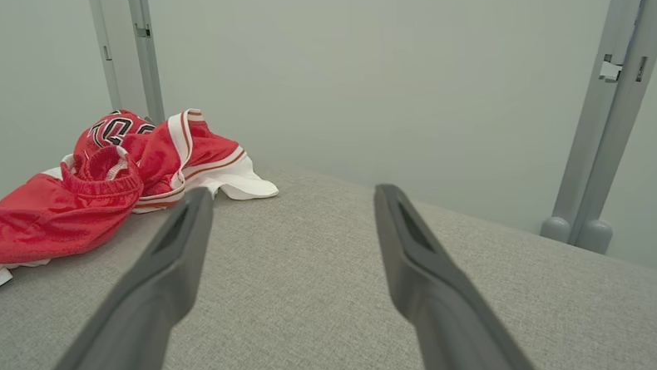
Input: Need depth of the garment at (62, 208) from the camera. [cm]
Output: 33.4 cm
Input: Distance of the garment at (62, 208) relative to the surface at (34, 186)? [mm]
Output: 58 mm
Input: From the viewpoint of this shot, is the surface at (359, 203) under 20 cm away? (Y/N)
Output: N
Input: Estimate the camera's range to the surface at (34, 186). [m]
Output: 0.360 m
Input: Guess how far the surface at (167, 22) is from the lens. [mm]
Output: 922 mm
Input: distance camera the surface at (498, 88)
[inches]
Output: 25.7 in
